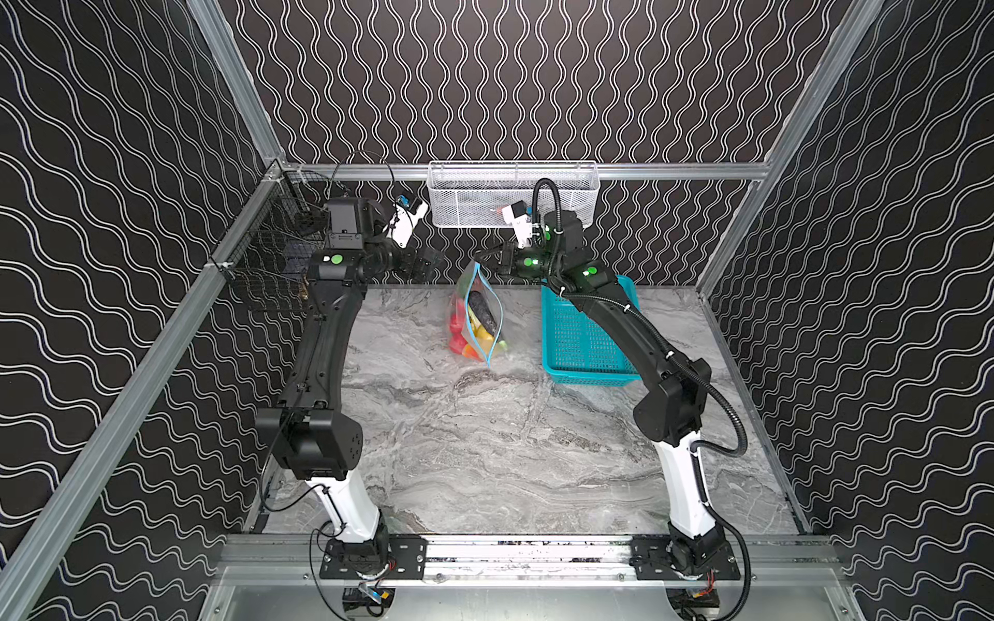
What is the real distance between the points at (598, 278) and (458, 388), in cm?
50.9
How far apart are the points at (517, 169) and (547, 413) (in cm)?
59.7
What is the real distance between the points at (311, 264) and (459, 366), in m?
0.557
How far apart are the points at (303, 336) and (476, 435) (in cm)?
52.7
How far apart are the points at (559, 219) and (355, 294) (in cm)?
33.8
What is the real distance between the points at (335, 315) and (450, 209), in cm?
47.6
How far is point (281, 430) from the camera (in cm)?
49.1
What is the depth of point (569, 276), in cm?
66.3
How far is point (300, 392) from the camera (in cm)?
46.8
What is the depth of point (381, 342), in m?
1.102
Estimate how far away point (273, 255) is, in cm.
94.7
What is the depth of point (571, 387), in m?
1.004
